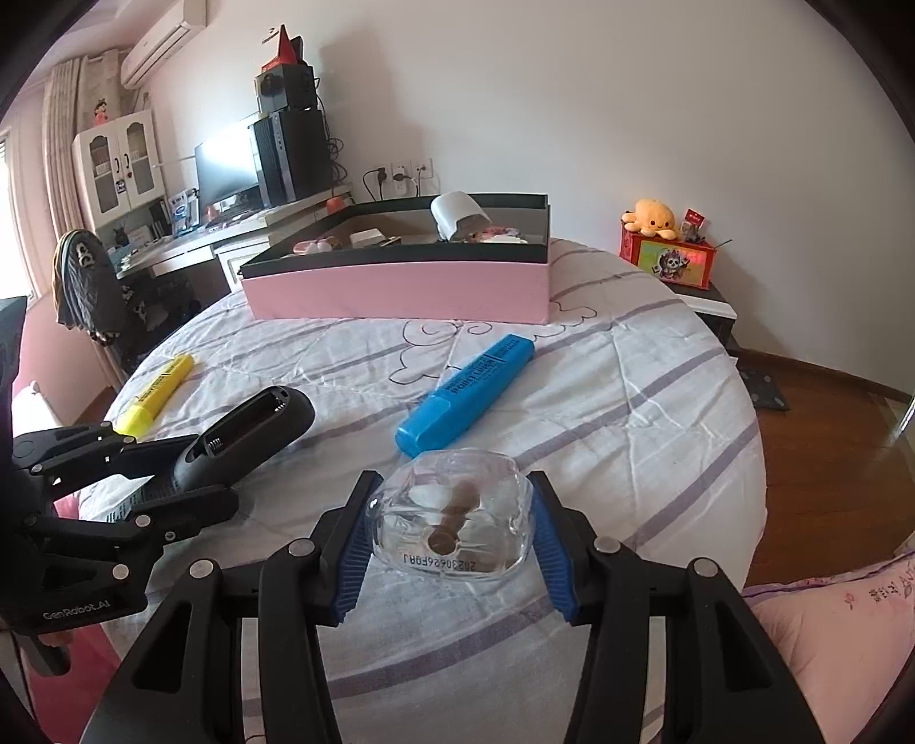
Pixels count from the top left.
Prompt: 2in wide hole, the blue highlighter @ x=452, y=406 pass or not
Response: Yep.

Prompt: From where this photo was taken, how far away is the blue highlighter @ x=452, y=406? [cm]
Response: It's roughly 16.7cm from the lens.

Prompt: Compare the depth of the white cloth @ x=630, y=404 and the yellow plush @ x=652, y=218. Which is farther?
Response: the yellow plush

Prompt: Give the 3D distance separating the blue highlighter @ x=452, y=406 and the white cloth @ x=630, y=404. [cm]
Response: Best guess: 9.5cm.

